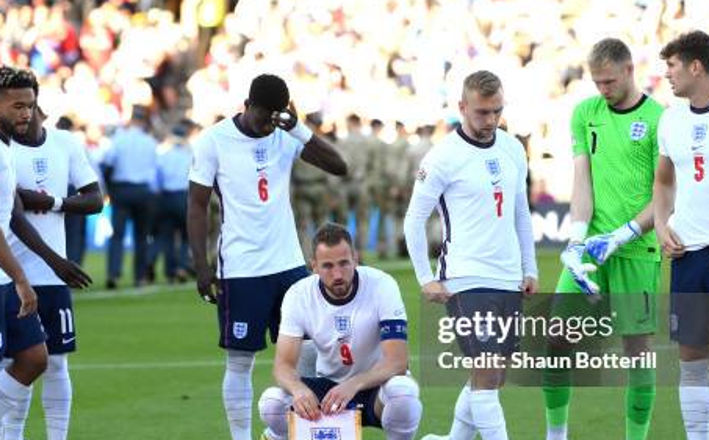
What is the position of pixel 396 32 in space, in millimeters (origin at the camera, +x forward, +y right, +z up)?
(74150, 806, 3582)

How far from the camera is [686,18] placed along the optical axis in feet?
229

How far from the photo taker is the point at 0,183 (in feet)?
60.9

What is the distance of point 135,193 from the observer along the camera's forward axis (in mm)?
52112

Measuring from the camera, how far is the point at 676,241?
60.4 ft

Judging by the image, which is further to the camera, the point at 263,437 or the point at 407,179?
the point at 407,179

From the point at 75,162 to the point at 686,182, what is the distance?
3.93 m

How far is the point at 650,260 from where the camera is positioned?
20.1 metres

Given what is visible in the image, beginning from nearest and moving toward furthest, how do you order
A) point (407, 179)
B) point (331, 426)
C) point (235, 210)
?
1. point (331, 426)
2. point (235, 210)
3. point (407, 179)

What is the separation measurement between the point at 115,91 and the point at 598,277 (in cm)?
5252

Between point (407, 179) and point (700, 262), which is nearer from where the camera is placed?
point (700, 262)

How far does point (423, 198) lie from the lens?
61.5 ft

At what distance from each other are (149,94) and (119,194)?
1987 cm

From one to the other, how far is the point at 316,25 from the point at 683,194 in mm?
57389

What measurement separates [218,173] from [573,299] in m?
2.01

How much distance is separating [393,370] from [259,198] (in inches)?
109

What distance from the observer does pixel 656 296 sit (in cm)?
2009

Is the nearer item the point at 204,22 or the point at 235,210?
the point at 235,210

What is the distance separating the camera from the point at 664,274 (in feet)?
157

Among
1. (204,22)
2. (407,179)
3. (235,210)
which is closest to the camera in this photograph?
(235,210)

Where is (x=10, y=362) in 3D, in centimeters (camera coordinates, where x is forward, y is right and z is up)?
(2097, -186, -77)

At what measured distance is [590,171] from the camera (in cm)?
2020

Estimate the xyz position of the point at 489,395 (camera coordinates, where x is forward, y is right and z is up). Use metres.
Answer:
(18.41, 0.64, -0.83)
